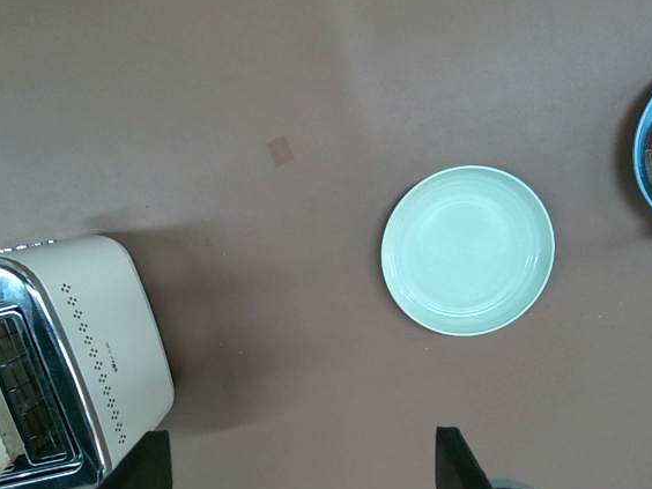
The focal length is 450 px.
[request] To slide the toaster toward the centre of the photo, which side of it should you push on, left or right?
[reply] Left
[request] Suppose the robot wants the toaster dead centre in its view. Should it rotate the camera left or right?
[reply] Left
